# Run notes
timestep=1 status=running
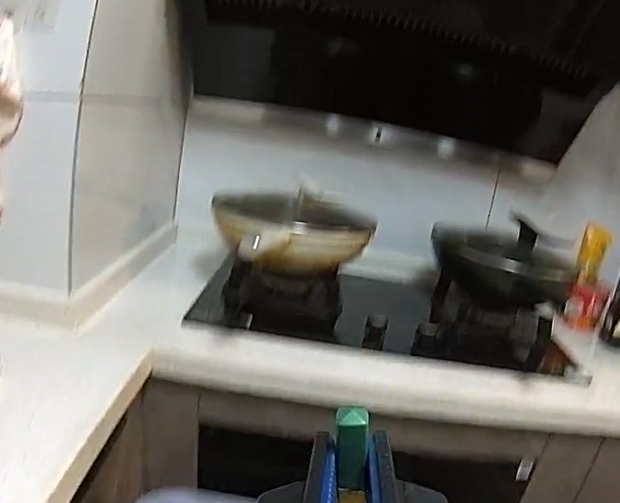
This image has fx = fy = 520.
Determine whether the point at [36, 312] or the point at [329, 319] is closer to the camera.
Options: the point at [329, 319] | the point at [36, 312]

the point at [36, 312]

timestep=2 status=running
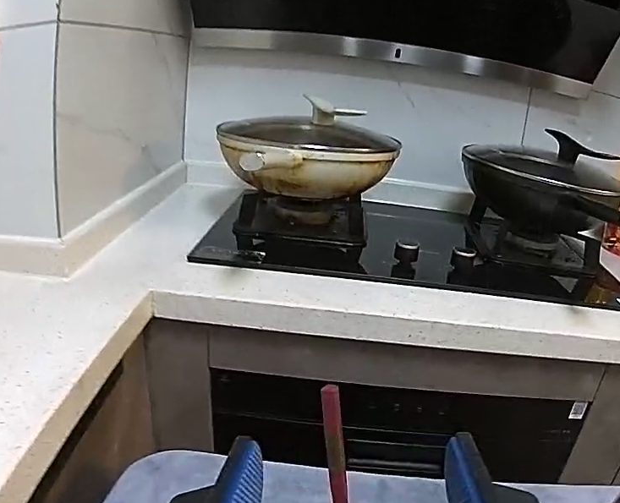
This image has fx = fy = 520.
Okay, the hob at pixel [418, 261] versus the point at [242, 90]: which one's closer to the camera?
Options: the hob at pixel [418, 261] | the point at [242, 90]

the hob at pixel [418, 261]

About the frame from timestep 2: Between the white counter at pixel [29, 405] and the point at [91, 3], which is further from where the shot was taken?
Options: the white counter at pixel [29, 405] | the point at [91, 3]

the point at [91, 3]

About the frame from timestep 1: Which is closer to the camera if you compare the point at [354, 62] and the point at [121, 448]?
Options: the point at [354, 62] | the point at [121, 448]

the point at [121, 448]

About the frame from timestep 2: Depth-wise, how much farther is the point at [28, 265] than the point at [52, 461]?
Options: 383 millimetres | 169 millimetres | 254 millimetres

254 millimetres

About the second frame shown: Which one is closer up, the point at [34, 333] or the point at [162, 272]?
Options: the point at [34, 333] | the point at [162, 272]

the point at [34, 333]

